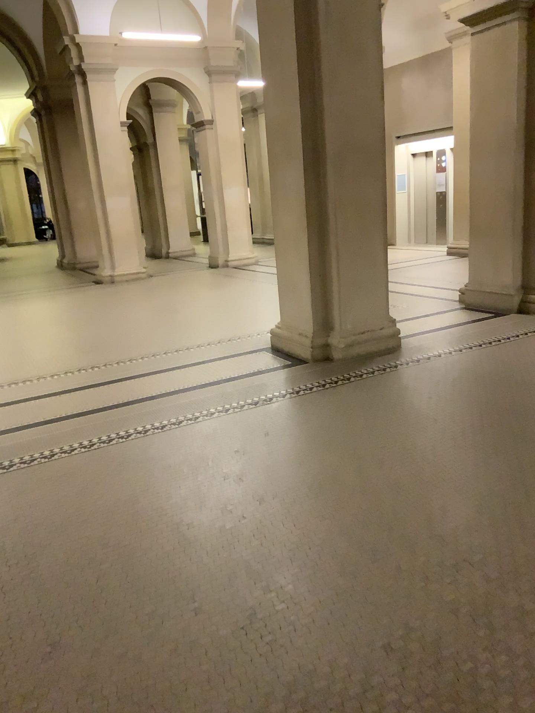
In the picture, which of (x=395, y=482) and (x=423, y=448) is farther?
(x=423, y=448)

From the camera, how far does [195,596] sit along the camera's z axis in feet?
7.66

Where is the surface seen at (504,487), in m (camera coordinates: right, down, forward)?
(1.18, 0.69, 2.94)

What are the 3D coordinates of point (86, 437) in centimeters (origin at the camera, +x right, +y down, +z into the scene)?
(-122, 60, 403)

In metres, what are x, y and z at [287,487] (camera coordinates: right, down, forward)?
(0.11, 0.73, 3.13)

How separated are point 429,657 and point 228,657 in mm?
666

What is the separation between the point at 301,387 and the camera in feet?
15.5

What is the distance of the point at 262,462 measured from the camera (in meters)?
3.45

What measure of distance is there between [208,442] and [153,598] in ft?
4.95

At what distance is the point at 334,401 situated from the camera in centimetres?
436

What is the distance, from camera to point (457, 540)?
8.36 feet

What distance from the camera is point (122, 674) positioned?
6.49 ft

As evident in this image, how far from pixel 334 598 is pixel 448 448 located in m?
1.46

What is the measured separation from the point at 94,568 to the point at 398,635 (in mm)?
1308

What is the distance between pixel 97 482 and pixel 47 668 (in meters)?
1.40

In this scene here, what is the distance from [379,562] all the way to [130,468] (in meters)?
1.67

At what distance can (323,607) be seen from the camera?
87.0 inches

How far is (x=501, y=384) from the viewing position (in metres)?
4.31

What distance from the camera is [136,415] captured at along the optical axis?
440 centimetres
